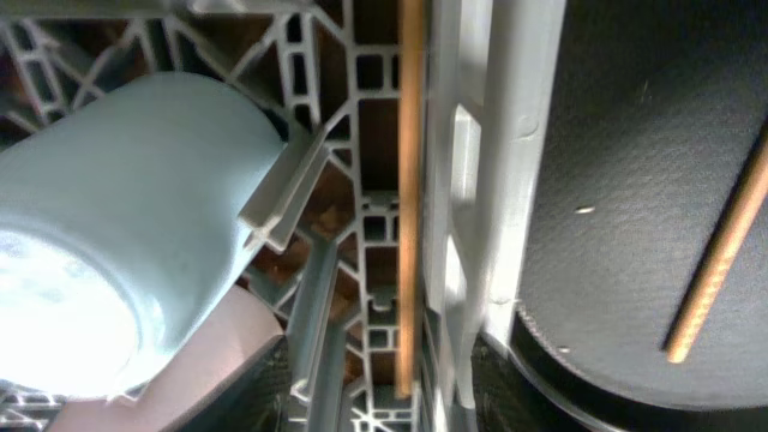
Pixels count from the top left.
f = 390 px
how much do we translate the arm in the plane normal to the approach direction to target the blue cup at (121, 241)
[cm] Number only. Positive means right and down.
Answer: (-6, -3)
